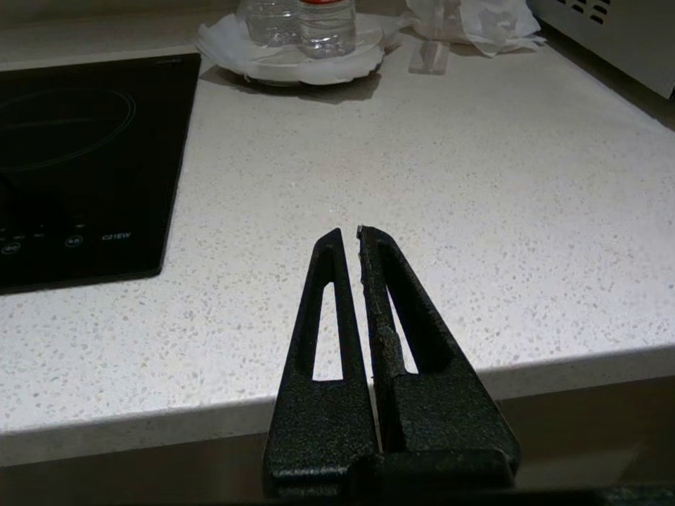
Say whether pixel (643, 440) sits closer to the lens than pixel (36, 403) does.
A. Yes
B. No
B.

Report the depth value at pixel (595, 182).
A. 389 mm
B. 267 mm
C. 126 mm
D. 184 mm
A.

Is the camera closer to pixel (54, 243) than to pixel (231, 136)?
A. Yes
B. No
A.

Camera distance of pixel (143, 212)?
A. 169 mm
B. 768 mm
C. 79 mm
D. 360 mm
D.

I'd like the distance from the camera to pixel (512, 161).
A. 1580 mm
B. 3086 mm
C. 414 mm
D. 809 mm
C.

